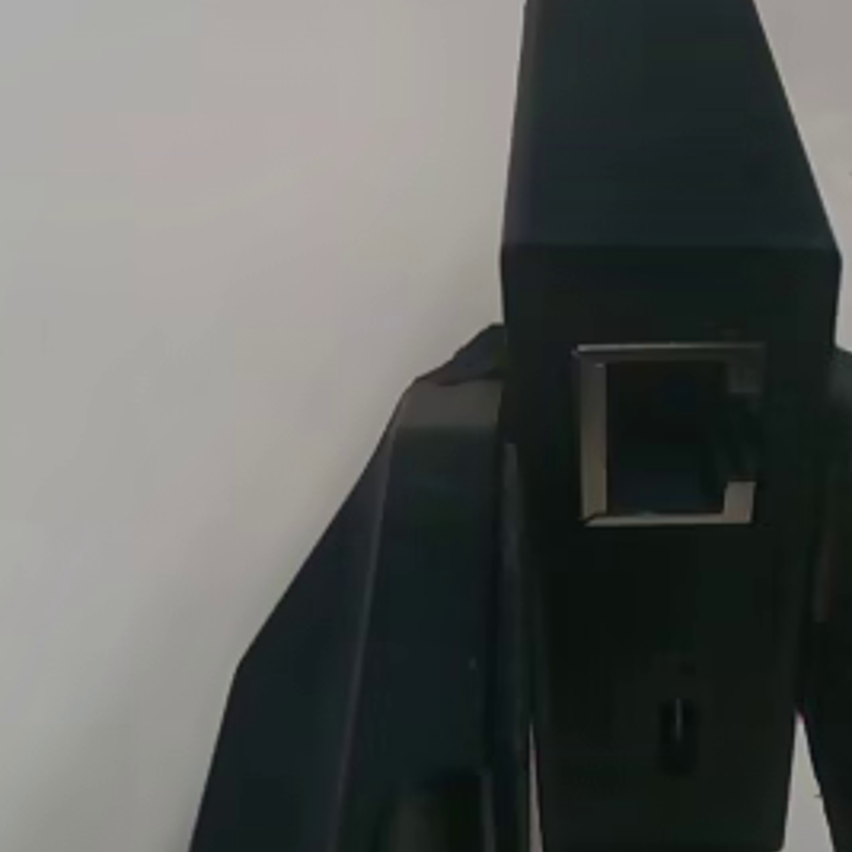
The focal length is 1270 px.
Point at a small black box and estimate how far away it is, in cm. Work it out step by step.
Position in the image: (665, 247)
Opposite edges: (508, 418), (824, 418)
Size in the image = 824 - 508 = 316 px
True size ~ 1.9 cm
Depth = focal length * true size / size in the image = 1270 * 1.9 / 316 = 7.6 cm
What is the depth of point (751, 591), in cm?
8.0
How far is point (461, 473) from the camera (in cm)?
7.4
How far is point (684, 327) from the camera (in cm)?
7.4
